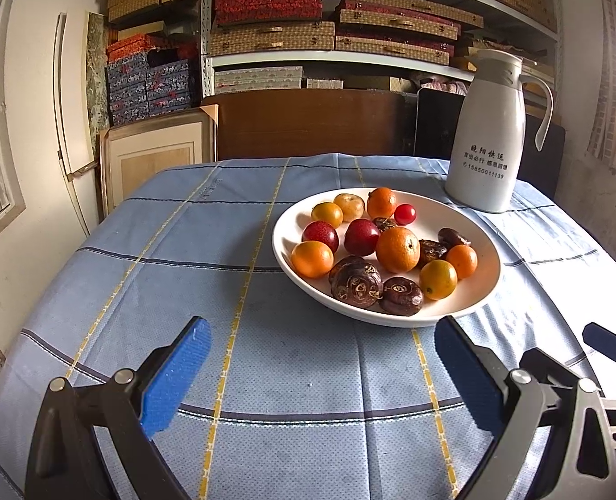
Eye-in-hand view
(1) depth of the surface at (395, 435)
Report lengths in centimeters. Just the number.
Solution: 15
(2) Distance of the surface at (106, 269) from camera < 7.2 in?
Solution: No
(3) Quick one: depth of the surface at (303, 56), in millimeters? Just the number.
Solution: 939
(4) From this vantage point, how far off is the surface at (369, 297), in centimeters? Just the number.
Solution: 21
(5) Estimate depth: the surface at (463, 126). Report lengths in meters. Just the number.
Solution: 0.39
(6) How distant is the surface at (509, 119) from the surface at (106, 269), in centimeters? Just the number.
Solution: 64
